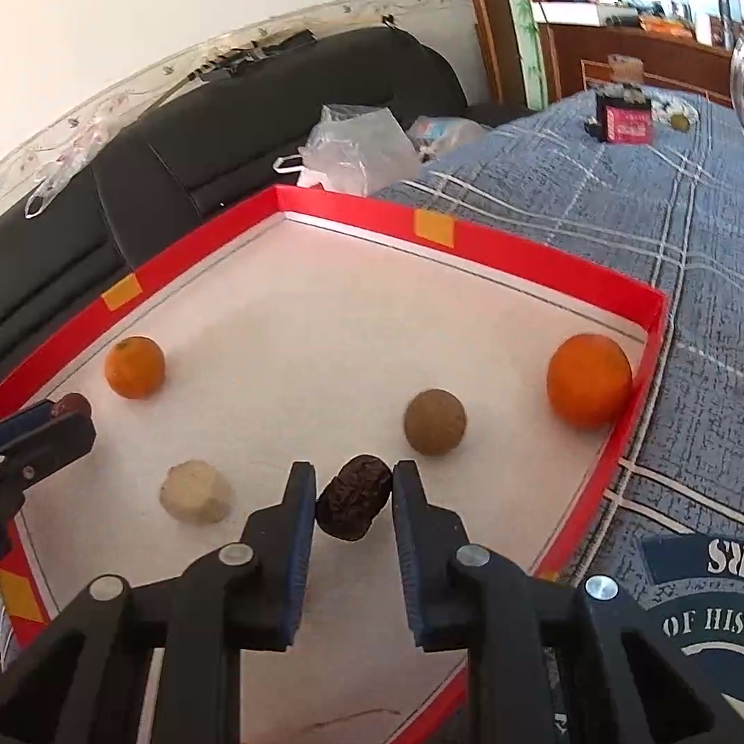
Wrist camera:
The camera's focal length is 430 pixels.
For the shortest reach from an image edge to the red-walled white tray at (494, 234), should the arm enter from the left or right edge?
right

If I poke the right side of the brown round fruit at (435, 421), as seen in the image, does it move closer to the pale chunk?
yes

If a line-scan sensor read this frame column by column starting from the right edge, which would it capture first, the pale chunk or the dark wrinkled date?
the dark wrinkled date

